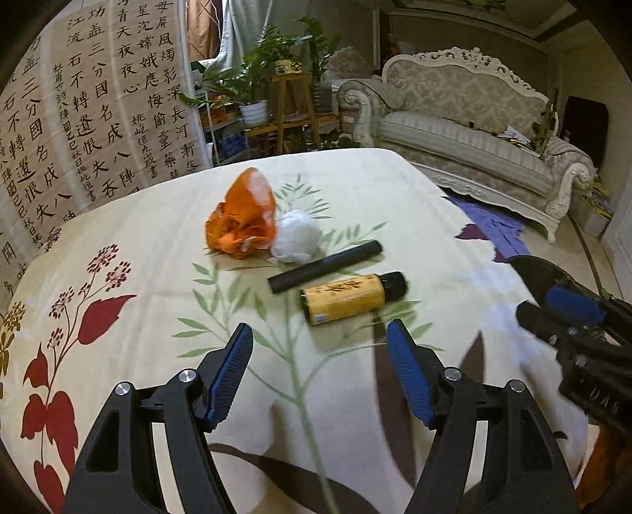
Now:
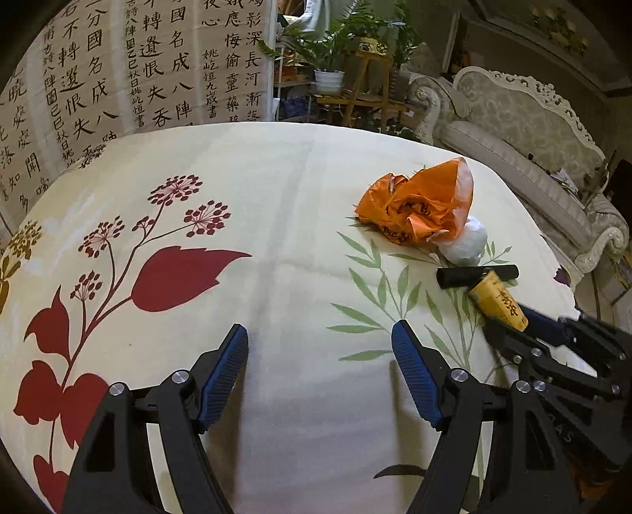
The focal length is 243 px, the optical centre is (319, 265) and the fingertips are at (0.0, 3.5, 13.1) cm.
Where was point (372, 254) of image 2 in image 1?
[213, 273]
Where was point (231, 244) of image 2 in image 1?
[128, 290]
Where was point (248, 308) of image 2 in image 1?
[132, 330]
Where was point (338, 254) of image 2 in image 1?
[189, 279]
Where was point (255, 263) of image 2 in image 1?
[139, 299]
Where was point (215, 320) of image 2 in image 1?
[116, 341]
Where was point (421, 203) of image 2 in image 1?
[234, 220]
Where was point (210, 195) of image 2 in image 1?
[121, 257]
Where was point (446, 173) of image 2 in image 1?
[238, 188]
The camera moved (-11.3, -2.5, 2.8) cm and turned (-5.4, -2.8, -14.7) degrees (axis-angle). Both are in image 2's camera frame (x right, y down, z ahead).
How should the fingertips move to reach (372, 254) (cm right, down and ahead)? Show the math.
In image 1: (213, 273)
Lens distortion: small
Corrected for the turn = (213, 273) rotated by (5.4, 2.8, 14.7) degrees = (230, 225)
Parallax in x = 230 - 372 = -142 px
Pixels from centre = 230 - 319 = -89 px
Depth = (focal length * move right - pixels from centre * move ahead) / parallax = (243 * (-11.3) - (-89) * 2.8) / (-142) = (-2745.9 - (-249.2)) / (-142) = -2496.7 / (-142) = 17.6 cm
Right of the camera = (x - centre x) * depth / focal length = (372 - 319) * 17.6 / 243 = 3.8 cm
Down from the camera = (y - centre y) * depth / focal length = (254 - 265) * 17.6 / 243 = -0.8 cm
From the fingertips = (right, down, depth) - fingertips = (3.8, -0.8, 17.6) - (0.0, 3.5, 13.1) = (3.8, -4.3, 4.5) cm
Would closing now pinch that exact spot? no
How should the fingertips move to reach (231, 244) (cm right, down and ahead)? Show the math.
In image 1: (128, 290)
Lens distortion: too large to triangulate
Estimated depth: about 16.1 cm
Right of the camera: about -6.1 cm
Down from the camera: about -1.5 cm
From the fingertips = (right, down, depth) - fingertips = (-6.1, -1.5, 16.1) - (0.0, 3.5, 13.1) = (-6.1, -5.0, 3.0) cm
Would closing now pinch that exact spot? no
